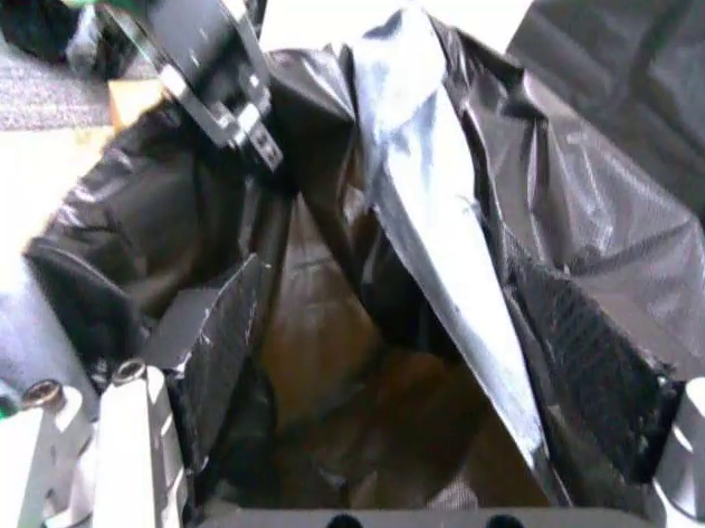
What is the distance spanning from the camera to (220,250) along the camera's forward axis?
196mm

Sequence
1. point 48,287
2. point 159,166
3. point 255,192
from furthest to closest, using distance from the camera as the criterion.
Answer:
1. point 255,192
2. point 159,166
3. point 48,287

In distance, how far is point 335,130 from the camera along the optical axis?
0.203 metres

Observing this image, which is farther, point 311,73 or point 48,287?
point 311,73

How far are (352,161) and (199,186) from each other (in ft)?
0.270

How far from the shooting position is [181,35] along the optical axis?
0.461 feet

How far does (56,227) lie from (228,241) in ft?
0.275

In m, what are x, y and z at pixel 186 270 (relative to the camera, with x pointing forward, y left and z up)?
(0.175, 0.081, -0.002)

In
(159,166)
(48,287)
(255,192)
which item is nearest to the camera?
(48,287)

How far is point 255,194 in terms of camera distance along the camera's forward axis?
214 mm

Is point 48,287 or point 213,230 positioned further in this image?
point 213,230

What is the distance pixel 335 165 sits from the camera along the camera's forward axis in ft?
0.698

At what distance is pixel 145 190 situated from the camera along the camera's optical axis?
0.153 m

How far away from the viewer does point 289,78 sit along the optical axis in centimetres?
19.8

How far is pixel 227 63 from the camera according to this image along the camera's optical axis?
0.511ft

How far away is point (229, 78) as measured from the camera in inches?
6.33

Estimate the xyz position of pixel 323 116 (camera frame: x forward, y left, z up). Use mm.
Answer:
(201, 16, 61)

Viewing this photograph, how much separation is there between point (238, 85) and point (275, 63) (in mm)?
42

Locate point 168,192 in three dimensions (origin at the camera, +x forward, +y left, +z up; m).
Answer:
(0.162, 0.083, 0.024)

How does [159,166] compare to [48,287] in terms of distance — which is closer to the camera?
[48,287]

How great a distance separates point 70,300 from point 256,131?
0.320 feet

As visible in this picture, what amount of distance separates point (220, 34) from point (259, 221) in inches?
3.57

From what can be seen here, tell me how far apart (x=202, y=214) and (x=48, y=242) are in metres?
0.069
